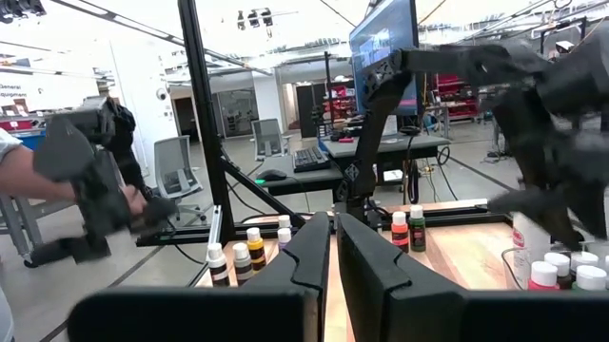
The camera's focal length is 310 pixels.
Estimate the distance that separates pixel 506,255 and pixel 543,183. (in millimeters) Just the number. 332
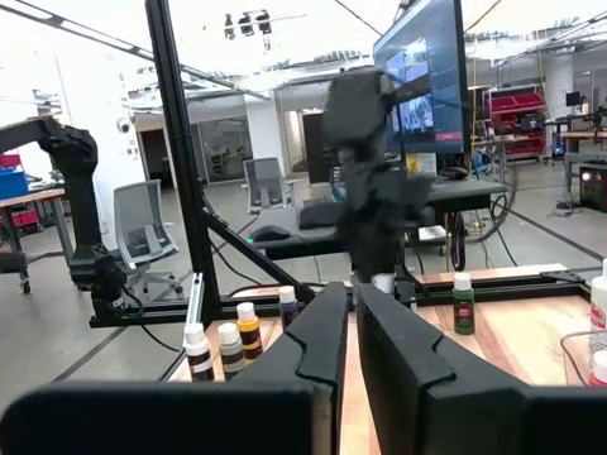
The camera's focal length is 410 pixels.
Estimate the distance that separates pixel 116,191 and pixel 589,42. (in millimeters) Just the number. 5507
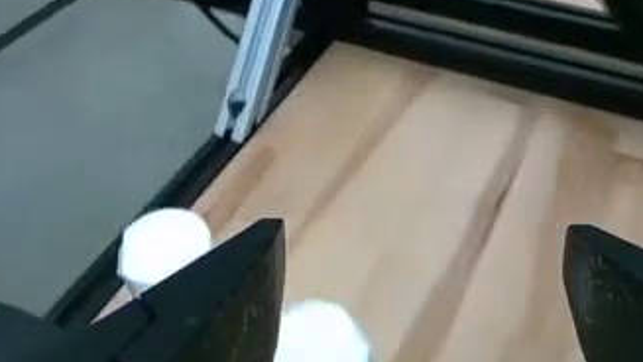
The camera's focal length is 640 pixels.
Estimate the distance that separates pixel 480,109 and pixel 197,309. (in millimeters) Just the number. 323
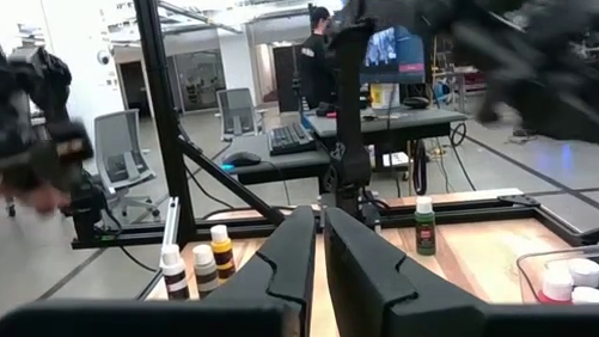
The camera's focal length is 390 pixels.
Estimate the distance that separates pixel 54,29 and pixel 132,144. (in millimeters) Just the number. 1266
